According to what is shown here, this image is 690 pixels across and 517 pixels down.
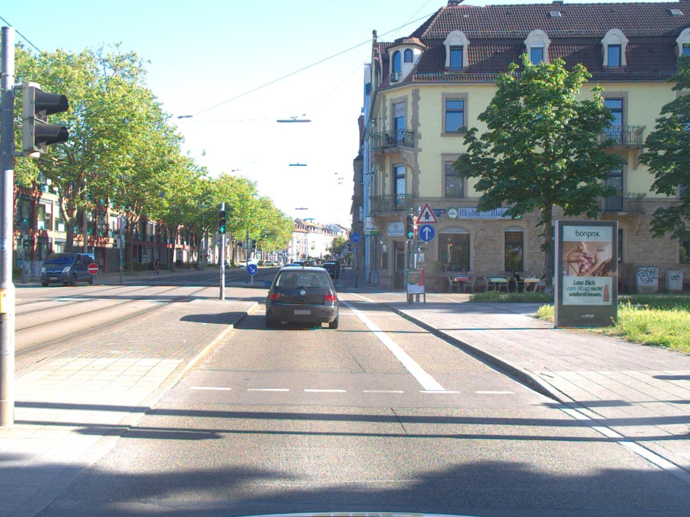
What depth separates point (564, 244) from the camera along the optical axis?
1580 centimetres

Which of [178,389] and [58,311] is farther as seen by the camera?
[58,311]

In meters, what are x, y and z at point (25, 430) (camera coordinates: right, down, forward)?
(-2.86, 1.47, 6.18)

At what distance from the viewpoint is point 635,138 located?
3959 centimetres

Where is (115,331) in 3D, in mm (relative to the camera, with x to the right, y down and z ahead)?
(-5001, 1525, 15077)

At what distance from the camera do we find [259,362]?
422 inches

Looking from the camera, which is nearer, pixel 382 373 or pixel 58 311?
pixel 382 373

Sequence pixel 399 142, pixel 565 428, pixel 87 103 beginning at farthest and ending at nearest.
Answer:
1. pixel 87 103
2. pixel 399 142
3. pixel 565 428

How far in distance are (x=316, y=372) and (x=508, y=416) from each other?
334 cm

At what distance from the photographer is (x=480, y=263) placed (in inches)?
1574

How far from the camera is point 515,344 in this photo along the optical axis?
509 inches

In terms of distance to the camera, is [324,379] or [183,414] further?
[324,379]

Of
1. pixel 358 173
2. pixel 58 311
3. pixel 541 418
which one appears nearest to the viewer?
pixel 541 418

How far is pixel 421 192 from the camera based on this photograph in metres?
40.1

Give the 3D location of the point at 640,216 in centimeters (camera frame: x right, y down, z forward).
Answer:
(1628, -223, 3868)

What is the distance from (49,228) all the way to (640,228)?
49127 mm

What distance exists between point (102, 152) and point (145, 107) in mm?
6477

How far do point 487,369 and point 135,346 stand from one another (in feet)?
18.9

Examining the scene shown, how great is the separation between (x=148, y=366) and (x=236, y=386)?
1.60m

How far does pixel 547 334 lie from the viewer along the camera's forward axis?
48.0ft

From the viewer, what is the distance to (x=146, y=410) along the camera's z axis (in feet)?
23.5

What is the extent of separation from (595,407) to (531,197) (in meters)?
19.0

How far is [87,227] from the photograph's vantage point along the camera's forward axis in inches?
2363
